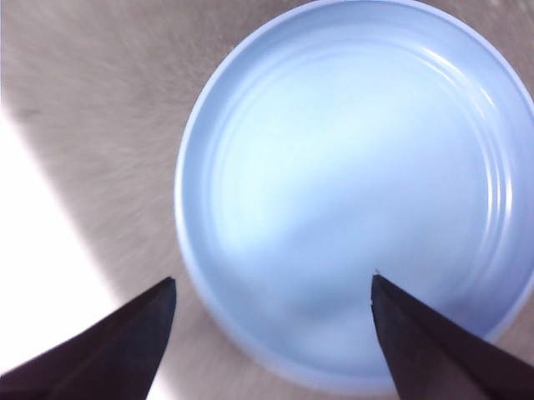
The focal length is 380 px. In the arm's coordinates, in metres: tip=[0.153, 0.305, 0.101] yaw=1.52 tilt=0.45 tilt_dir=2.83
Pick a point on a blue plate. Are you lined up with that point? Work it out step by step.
Blue plate: at (359, 141)
Going straight down, the gripper lands at: (257, 263)
Gap right in the picture ≈ 0.055 m
Gap up in the picture ≈ 0.066 m
Picture right, in the arm's axes = (cos(yaw), sin(yaw)) = (cos(1.52), sin(1.52)) = (0.051, 0.999)
Picture up, in the arm's axes = (-sin(yaw), cos(yaw)) = (-0.999, 0.051)
Move = gap right × picture right + gap up × picture up = 0.055 × (0.051, 0.999) + 0.066 × (-0.999, 0.051) = (-0.063, 0.058) m
New position = tip + move = (0.153, 0.305) + (-0.063, 0.058) = (0.090, 0.363) m
Length of the move = √((-0.063)² + 0.058²) = 0.086 m
Lined up (within 0.02 m)? 0.086 ≥ 0.02, so no
